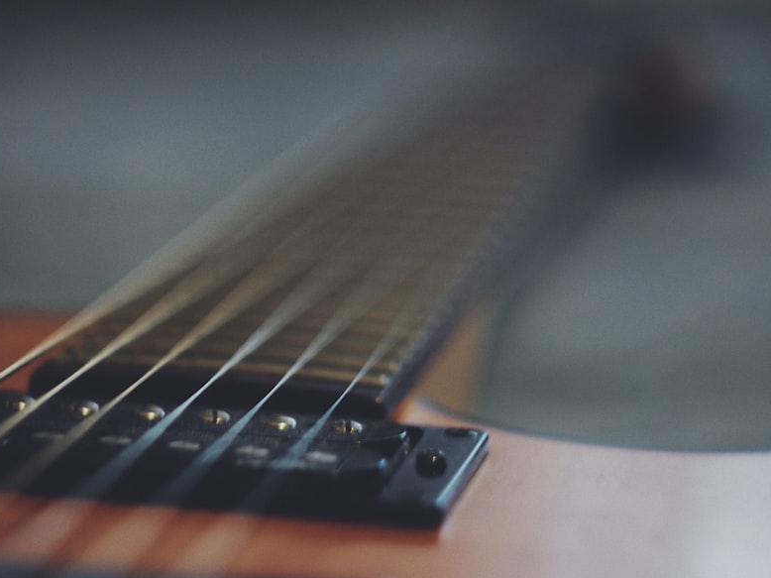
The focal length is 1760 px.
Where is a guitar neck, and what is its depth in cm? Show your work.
Position in the image: (349, 259)
Edges: (40, 394), (587, 112)
Apparent span = √((587 − 40)² + (394 − 112)²) = 615 px
Physical span ≈ 15.0 cm
Distance from the camera = focal length × physical span ÷ apparent span = 1760 × 15.0 ÷ 615 = 42.9 cm
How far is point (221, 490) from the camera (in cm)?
30.9
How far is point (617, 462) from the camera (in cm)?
32.6
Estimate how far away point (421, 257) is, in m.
0.432
